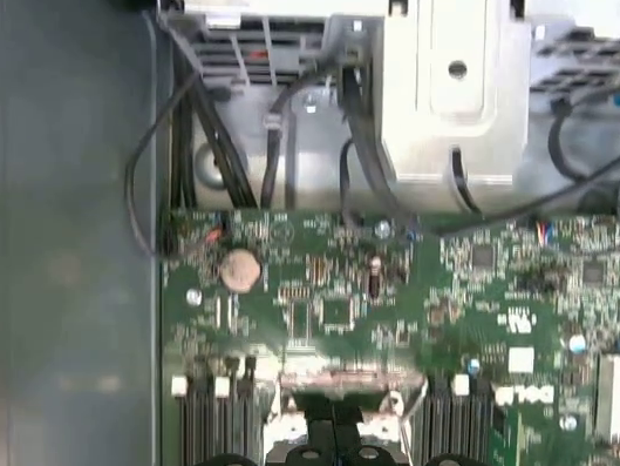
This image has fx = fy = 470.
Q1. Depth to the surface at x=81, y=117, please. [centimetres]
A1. 15.1

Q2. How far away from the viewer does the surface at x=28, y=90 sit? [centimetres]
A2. 12.1

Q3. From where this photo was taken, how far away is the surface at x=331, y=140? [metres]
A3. 0.250

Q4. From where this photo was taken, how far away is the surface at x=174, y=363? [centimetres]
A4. 23.6

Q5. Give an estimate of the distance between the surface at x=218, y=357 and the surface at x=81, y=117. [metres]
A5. 0.135

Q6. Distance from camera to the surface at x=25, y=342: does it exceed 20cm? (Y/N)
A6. N

